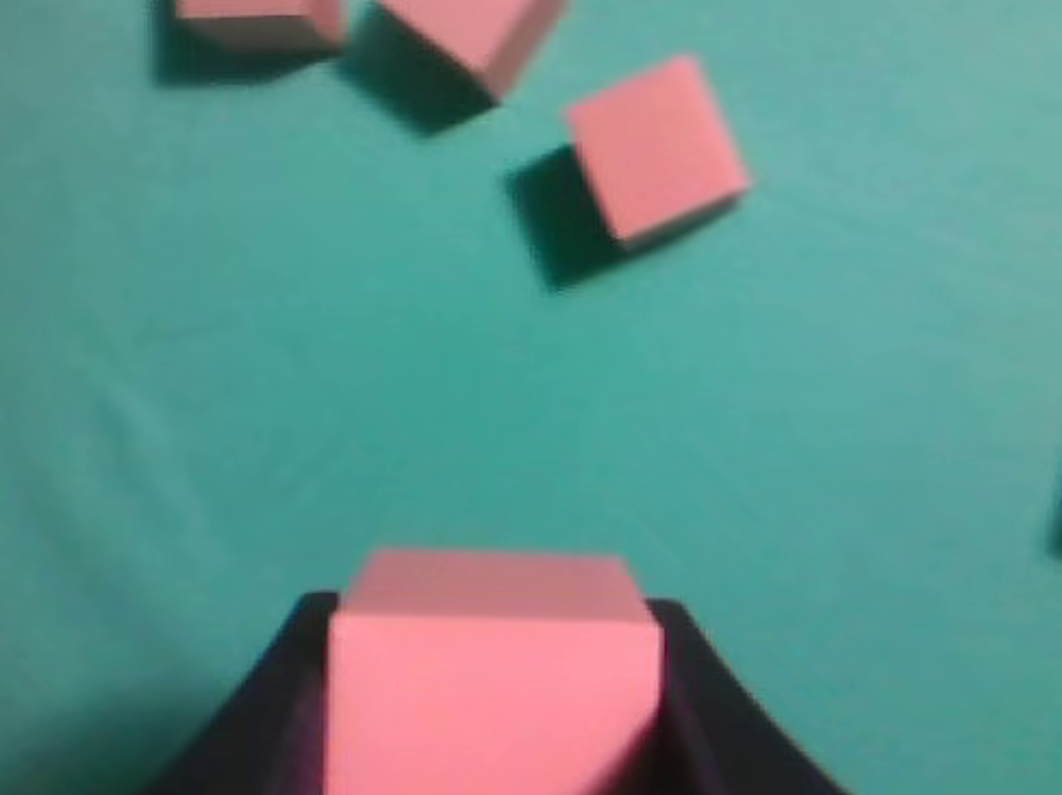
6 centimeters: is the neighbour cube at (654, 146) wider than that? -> No
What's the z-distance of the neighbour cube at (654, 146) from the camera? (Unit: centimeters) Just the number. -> 22.8
